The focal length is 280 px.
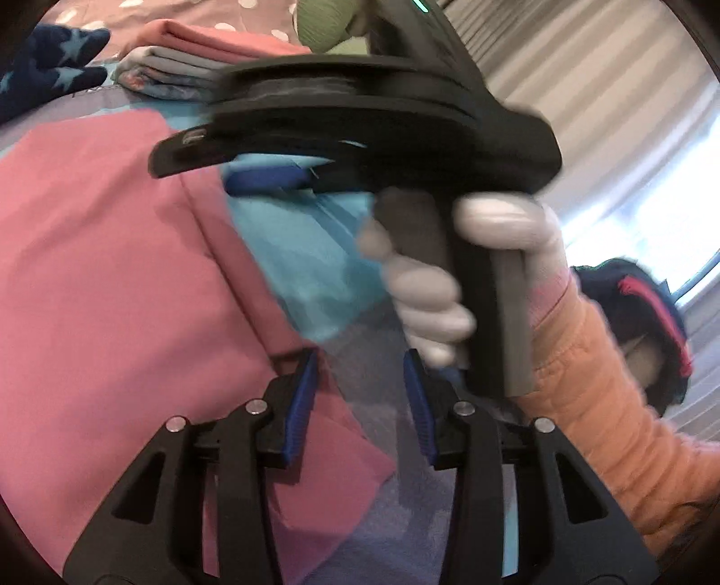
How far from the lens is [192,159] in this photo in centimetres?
8.5

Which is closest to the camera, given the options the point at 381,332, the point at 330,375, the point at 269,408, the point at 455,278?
the point at 269,408

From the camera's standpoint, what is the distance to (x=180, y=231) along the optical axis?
10.7cm

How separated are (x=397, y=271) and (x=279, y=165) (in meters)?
0.110

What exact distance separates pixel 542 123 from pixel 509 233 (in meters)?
0.046

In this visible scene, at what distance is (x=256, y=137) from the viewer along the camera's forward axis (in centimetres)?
7.9

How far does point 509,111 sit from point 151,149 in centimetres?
18.3

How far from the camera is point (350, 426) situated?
110 millimetres

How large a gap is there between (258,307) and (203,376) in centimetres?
3.8

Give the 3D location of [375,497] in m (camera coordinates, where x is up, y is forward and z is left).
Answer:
(-0.092, 0.095, -0.007)

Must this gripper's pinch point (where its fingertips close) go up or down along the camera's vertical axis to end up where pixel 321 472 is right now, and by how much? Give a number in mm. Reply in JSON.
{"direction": "down", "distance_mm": 36}

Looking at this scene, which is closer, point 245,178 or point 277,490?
point 277,490

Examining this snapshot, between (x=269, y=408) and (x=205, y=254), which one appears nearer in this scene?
(x=269, y=408)

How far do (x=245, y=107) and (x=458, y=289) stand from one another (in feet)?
0.309

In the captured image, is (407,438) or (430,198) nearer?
(430,198)

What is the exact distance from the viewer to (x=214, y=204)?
125mm

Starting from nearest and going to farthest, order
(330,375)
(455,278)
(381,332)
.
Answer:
(455,278) → (330,375) → (381,332)

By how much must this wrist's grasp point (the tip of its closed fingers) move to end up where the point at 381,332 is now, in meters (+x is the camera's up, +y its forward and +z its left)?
(0.009, 0.021, -0.012)

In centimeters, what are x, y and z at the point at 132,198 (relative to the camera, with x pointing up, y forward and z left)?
(4.4, 9.8, 11.4)

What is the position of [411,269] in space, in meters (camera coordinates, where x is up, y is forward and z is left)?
(0.006, 0.104, -0.020)

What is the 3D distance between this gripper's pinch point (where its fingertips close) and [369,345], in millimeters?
13

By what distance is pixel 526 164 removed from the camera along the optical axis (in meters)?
0.070

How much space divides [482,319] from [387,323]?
0.068m

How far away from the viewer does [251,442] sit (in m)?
0.061

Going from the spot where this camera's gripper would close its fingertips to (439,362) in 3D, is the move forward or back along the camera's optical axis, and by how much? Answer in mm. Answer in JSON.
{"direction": "back", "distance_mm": 21}

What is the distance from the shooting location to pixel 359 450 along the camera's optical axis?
0.332ft

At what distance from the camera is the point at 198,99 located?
7.18 inches
